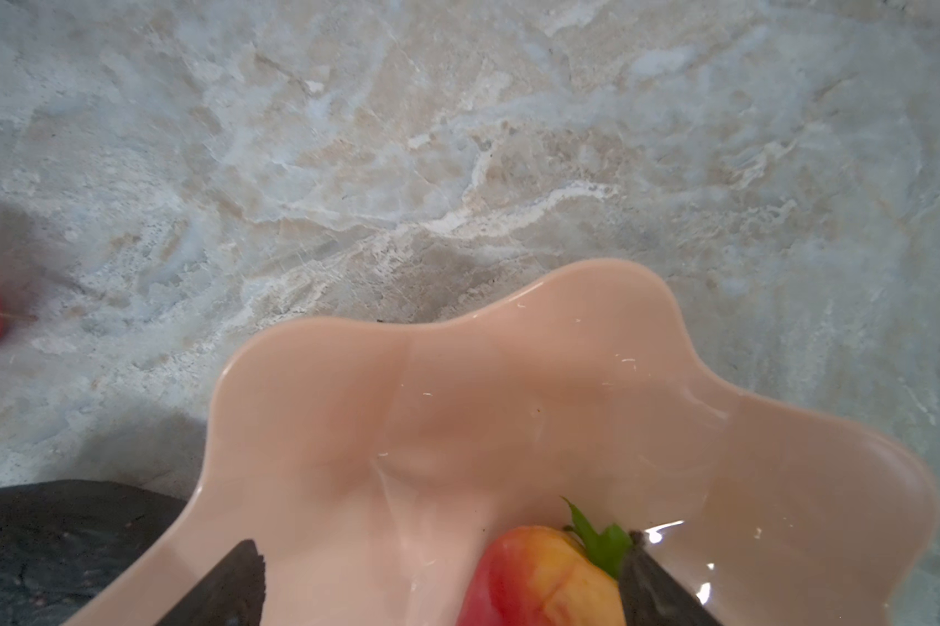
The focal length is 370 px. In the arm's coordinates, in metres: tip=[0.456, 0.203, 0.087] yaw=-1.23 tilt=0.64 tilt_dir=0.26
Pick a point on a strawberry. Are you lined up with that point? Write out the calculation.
Strawberry: pixel (543, 606)
Where the gripper would land if lowered vertically: (446, 508)
Error right in the picture ≈ 0.025 m
Error up in the picture ≈ -0.016 m
Picture right, in the arm's axes = (cos(yaw), sin(yaw)) = (cos(-1.23), sin(-1.23)) = (0.334, -0.942)
Picture up, in the arm's axes = (-sin(yaw), cos(yaw)) = (0.942, 0.334)
Move = error right × picture right + error up × picture up = 0.025 × (0.334, -0.942) + (-0.016) × (0.942, 0.334) = (-0.007, -0.029) m
Target = tip + move = (0.456, 0.203) + (-0.007, -0.029) = (0.449, 0.174) m
Length of the move = √((-0.007)² + (-0.029)²) = 0.030 m
Lined up (within 0.02 m)? 0.030 ≥ 0.02, so no
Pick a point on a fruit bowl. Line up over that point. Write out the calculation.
Fruit bowl: pixel (385, 471)
Where the gripper would land if lowered vertically: (446, 508)
Error right in the picture ≈ -0.024 m
Error up in the picture ≈ 0.014 m
Picture right, in the arm's axes = (cos(yaw), sin(yaw)) = (cos(-1.23), sin(-1.23)) = (0.334, -0.942)
Picture up, in the arm's axes = (-sin(yaw), cos(yaw)) = (0.942, 0.334)
Move = error right × picture right + error up × picture up = -0.024 × (0.334, -0.942) + 0.014 × (0.942, 0.334) = (0.005, 0.027) m
Target = tip + move = (0.456, 0.203) + (0.005, 0.027) = (0.461, 0.230) m
Length of the move = √(0.005² + 0.027²) = 0.027 m
Lined up already (within 0.02 m)? 0.027 ≥ 0.02, so no
